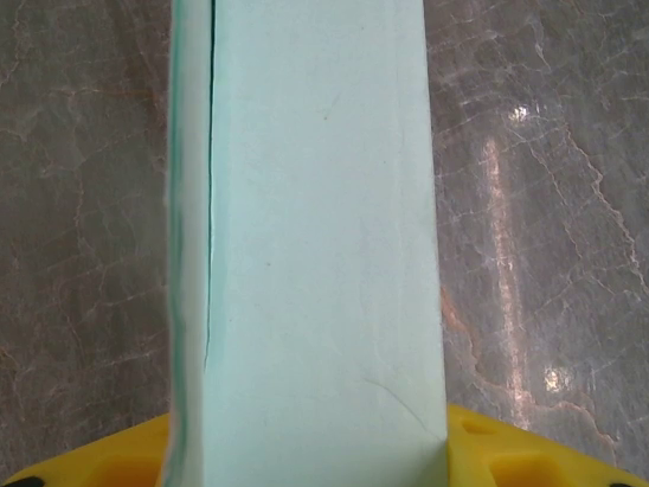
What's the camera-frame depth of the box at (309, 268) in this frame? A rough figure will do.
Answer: 3 in
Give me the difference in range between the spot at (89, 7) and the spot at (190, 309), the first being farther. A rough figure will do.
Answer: 5 in
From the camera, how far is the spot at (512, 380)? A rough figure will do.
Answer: 7 in
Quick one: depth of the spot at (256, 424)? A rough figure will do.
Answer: 3 in
